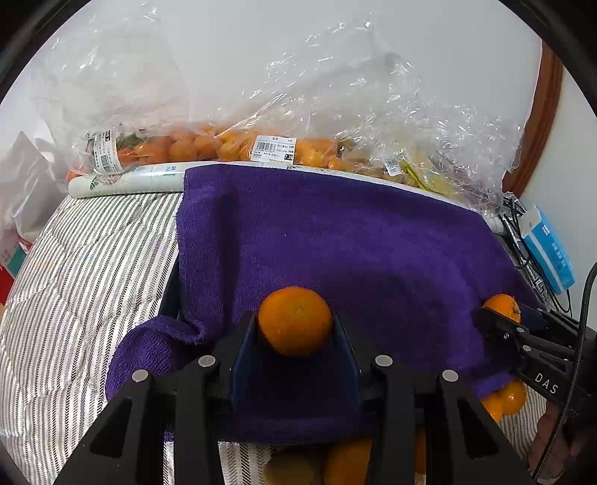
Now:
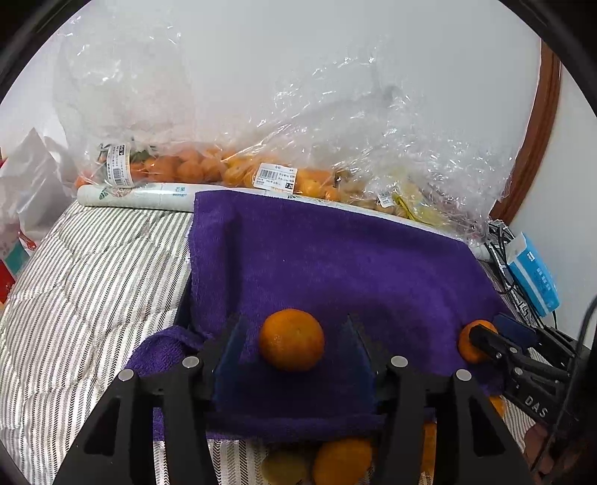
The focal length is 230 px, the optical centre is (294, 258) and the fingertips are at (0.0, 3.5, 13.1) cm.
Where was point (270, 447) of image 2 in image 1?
[274, 448]
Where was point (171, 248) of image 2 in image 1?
[163, 231]
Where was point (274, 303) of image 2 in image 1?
[275, 281]
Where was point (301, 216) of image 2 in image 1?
[303, 186]
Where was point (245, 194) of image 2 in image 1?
[240, 167]
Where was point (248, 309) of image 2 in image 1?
[247, 290]
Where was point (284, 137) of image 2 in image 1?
[280, 107]
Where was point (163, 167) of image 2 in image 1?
[154, 148]
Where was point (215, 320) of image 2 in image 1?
[208, 305]
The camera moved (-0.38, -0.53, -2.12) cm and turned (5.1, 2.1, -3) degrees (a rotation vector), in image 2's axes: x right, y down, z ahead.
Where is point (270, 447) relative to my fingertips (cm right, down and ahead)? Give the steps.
Match in image 1: (274, 448)
Lens distortion: too large to triangulate
Estimated depth ≈ 10.3 cm
Right of the camera ≈ -1.5 cm
Down from the camera ≈ 11.3 cm
Offset = (right, down, depth) − fingertips = (-1.5, 11.3, 10.3) − (0.0, 3.5, 13.1) = (-1.5, 7.8, -2.8) cm
Between the fingers? no
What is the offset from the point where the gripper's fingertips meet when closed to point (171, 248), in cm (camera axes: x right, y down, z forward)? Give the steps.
Match in image 1: (163, 231)
Lens distortion: too large to triangulate
Estimated depth ≈ 20.4 cm
Right of the camera ≈ -12.2 cm
Down from the camera ≈ -1.1 cm
Offset = (right, down, depth) − fingertips = (-12.2, -1.1, 20.4) − (0.0, 3.5, 13.1) = (-12.2, -4.6, 7.3) cm
Between the fingers? no
